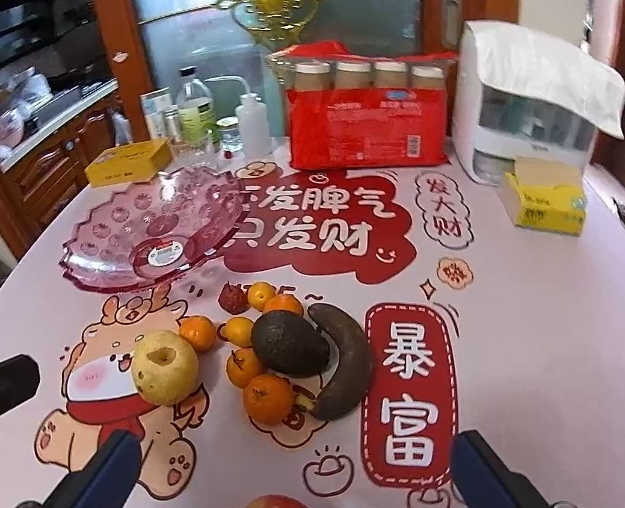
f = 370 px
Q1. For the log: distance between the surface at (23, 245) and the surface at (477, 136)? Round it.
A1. It's about 152 cm.

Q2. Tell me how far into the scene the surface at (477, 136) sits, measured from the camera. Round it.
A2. 55 cm or so.

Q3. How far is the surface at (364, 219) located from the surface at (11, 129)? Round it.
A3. Straight line: 150 cm.

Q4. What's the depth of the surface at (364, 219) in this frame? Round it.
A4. 54 cm, roughly.

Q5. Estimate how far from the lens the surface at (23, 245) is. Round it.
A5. Somewhere near 113 cm.

